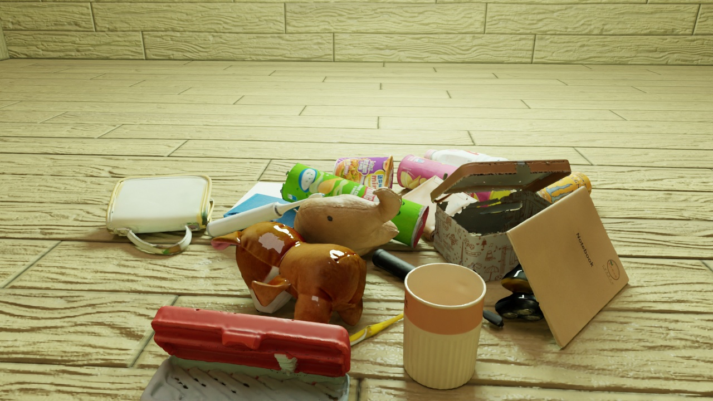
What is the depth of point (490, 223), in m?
0.687
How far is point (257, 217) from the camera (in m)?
0.776
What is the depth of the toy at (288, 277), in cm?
63.5
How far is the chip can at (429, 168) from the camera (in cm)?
96.7
